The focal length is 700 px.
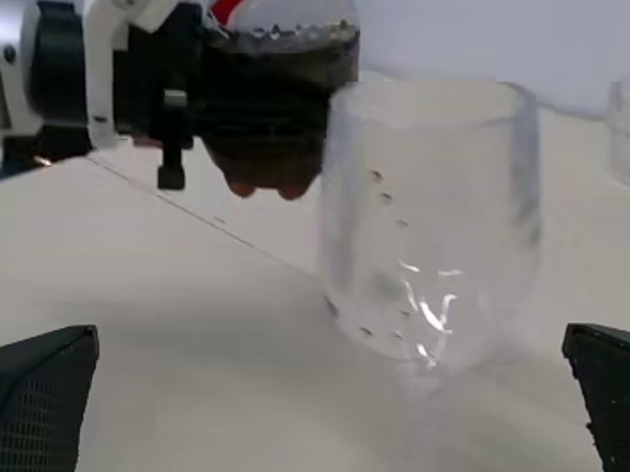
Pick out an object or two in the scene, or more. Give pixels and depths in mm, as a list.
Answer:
- bottle (284, 52): 281 mm

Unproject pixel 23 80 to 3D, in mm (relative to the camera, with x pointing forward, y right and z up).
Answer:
(283, -120, 64)

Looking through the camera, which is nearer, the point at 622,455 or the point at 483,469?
the point at 622,455

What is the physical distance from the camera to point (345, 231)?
0.671ft

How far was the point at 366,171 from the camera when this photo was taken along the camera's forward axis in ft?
0.638

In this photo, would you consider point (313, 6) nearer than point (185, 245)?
Yes

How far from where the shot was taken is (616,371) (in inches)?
3.60

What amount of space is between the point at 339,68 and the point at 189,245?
0.249m

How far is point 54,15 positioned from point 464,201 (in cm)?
19.5

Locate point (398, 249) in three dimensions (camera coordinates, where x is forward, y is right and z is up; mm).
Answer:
(197, 23, -4)

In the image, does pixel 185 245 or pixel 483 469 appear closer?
pixel 483 469

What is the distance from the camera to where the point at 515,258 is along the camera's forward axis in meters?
0.203

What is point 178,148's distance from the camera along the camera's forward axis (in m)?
0.306

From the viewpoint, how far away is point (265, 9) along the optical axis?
0.891 ft

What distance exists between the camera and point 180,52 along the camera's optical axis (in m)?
0.282

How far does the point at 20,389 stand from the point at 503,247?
0.505ft

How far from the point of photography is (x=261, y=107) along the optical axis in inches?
11.67

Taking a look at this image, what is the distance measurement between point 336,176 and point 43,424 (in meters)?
0.140
